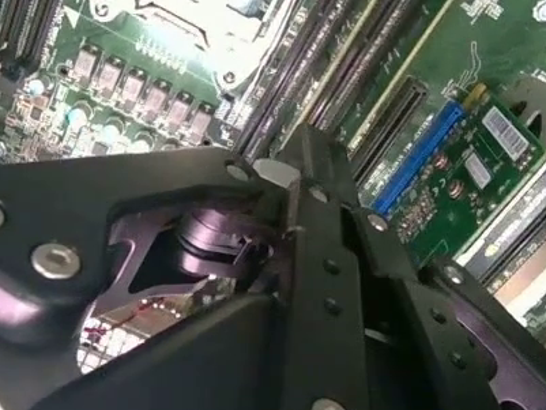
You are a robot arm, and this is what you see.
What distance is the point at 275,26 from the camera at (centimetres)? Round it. 21 centimetres.
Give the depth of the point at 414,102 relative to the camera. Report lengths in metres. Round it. 0.22 metres.
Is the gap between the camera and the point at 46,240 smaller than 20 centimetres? Yes.
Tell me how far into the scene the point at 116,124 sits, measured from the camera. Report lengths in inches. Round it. 9 inches.
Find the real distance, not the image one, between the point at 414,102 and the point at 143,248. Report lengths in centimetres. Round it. 15 centimetres.
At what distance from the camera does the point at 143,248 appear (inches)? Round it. 4 inches.
